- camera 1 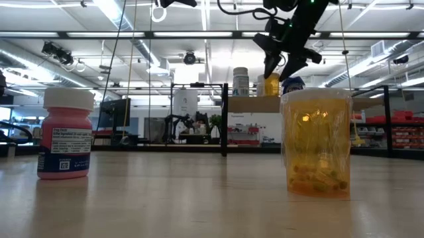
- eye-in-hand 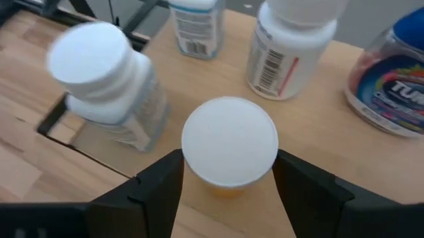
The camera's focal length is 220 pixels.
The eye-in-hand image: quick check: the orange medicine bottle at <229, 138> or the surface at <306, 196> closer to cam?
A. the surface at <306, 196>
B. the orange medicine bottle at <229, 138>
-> A
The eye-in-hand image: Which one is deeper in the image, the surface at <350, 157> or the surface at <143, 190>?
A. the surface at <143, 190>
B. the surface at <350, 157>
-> B
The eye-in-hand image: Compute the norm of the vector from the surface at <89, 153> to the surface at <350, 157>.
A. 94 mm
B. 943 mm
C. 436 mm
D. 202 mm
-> D
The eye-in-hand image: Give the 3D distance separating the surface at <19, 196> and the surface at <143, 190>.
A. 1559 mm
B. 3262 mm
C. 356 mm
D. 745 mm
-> C
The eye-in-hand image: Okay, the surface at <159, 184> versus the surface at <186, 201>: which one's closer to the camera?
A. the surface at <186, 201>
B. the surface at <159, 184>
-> B
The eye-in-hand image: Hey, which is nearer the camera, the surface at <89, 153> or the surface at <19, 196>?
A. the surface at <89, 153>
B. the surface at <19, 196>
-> A
